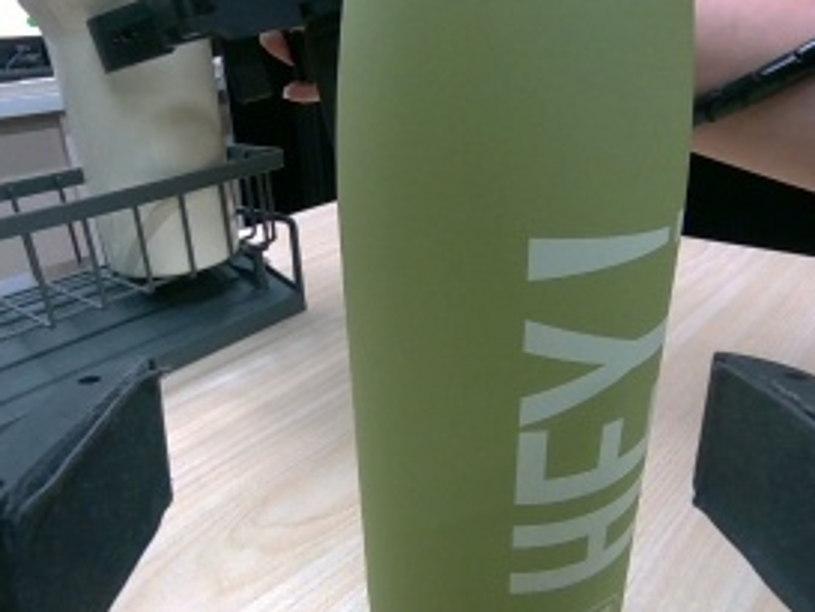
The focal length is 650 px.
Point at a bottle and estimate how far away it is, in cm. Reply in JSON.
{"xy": [514, 82], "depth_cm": 9.6}
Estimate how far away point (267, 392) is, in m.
0.332
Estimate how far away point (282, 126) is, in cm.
157.5
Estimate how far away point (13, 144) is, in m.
1.470
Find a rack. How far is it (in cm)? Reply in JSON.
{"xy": [7, 350], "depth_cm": 33.0}
